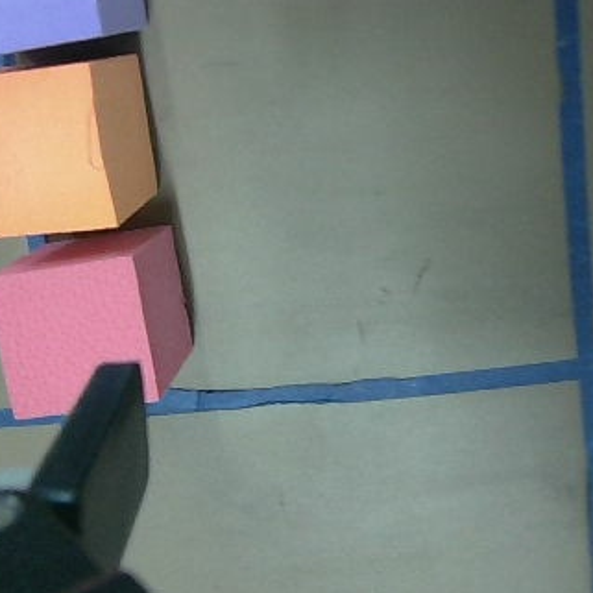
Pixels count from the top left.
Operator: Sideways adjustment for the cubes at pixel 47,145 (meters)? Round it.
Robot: Left 0.12 meters.
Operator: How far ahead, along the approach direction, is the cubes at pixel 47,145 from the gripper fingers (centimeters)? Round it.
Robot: Roughly 16 centimeters.
